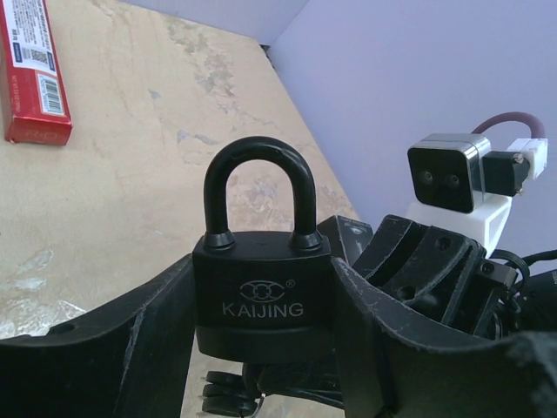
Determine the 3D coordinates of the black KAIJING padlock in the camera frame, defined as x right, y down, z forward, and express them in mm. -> (-7, 26, 123)
